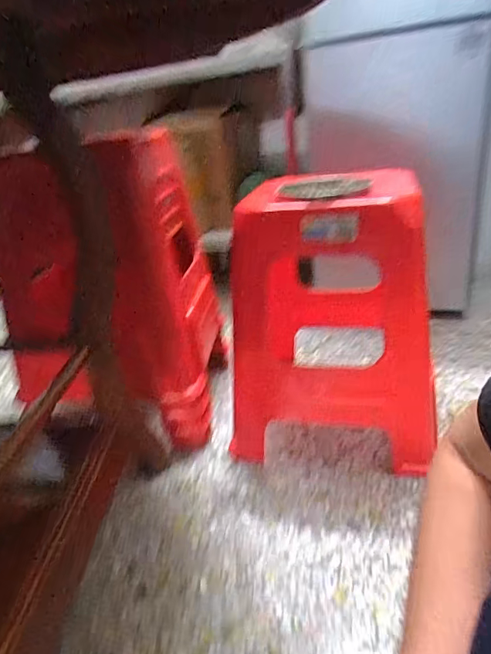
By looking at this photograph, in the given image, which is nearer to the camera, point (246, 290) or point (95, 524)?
point (95, 524)

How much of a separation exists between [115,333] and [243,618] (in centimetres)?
49.0

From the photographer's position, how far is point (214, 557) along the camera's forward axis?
646 mm

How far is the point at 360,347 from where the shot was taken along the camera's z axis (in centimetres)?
112.7

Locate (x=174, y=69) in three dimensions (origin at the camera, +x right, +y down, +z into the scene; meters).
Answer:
(-0.155, -0.560, 1.009)

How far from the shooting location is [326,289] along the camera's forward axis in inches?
37.73

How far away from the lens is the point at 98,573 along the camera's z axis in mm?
641

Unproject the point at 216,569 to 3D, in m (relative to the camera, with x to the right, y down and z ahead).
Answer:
(-0.040, 0.331, 0.631)

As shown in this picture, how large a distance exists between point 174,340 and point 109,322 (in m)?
0.127

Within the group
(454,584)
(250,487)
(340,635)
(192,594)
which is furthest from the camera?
(250,487)

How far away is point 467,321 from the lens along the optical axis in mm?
1179

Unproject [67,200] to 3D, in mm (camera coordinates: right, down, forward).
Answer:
(-269, -192, 700)

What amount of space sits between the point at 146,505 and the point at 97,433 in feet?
0.455

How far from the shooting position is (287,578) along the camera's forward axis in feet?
2.001

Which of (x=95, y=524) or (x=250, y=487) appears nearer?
(x=95, y=524)

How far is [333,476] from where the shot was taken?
2.490 ft

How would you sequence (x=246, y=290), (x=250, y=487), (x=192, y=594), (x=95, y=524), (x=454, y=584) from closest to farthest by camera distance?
(x=454, y=584), (x=192, y=594), (x=95, y=524), (x=250, y=487), (x=246, y=290)

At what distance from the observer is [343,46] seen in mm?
1010

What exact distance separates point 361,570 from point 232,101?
1278mm

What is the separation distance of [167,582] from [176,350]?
0.396 metres

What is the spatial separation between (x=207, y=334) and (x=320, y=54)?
2.306 ft

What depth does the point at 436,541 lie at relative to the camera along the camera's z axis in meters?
0.320
